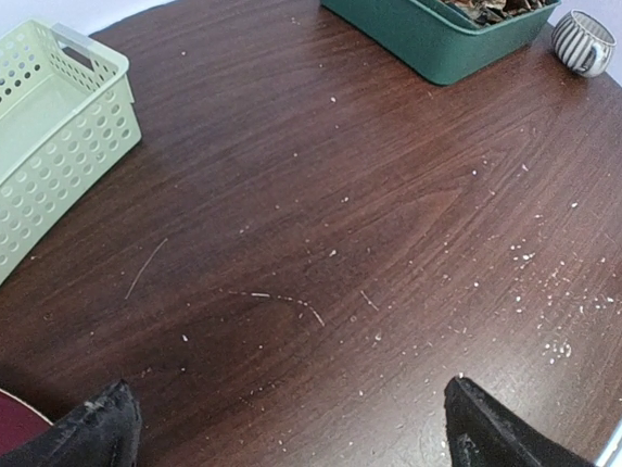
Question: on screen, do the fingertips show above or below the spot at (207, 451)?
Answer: The fingertips appear above the spot at (207, 451) in the photo.

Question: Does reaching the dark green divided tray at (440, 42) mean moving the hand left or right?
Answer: Right, judging by the image.

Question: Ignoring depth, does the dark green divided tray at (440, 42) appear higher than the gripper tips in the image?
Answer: Yes.

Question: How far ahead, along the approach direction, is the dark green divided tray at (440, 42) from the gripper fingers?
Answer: The dark green divided tray at (440, 42): 0.291 m.

